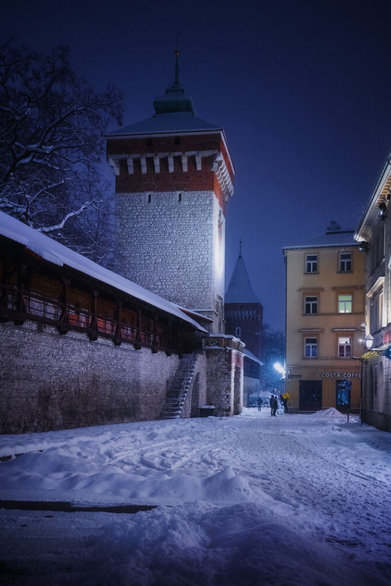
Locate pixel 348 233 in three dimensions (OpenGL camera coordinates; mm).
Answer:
(11226, 4363, -38926)

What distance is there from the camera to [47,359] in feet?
47.3

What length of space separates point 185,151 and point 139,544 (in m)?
35.5

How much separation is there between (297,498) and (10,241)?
8.76 metres

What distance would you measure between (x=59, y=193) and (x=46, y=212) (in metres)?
2.23

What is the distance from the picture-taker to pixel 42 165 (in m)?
25.0

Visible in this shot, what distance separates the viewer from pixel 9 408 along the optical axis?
41.2 ft

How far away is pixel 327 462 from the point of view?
9657 millimetres

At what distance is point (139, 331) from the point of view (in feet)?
71.6

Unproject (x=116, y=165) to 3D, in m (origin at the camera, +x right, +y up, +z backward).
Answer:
(-5.74, 9.28, -38.56)

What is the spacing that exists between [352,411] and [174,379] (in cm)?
1361

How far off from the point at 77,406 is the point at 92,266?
200 inches

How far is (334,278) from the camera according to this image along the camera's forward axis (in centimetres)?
3680

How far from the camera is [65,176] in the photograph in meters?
25.2

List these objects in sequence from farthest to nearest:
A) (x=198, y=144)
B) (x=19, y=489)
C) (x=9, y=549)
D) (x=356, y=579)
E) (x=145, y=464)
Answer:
(x=198, y=144) > (x=145, y=464) > (x=19, y=489) > (x=9, y=549) > (x=356, y=579)

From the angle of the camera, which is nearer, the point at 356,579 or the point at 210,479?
the point at 356,579

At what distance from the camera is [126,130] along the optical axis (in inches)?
1525

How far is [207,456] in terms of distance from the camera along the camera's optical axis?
977cm

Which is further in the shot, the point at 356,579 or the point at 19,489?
the point at 19,489

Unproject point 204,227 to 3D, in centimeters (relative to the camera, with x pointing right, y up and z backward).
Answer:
(60, 454, -3679)

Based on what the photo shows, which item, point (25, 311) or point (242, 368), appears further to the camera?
point (242, 368)

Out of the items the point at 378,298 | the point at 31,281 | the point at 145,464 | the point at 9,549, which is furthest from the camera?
the point at 378,298

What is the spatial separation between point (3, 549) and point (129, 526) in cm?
98
